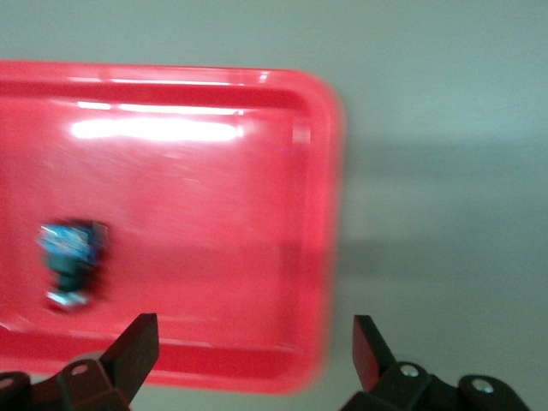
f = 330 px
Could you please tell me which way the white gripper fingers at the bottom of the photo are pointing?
The fingers are black, not white.
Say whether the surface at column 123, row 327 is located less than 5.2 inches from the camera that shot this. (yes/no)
No.
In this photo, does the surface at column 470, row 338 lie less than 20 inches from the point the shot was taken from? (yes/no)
Yes.
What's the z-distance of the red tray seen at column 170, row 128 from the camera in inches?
About 10.7 inches.
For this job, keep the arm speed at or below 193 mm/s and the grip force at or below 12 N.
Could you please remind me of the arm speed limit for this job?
The arm speed limit is 193 mm/s.
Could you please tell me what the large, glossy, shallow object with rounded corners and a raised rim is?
It is a red plastic tray.
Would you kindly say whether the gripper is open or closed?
It is open.
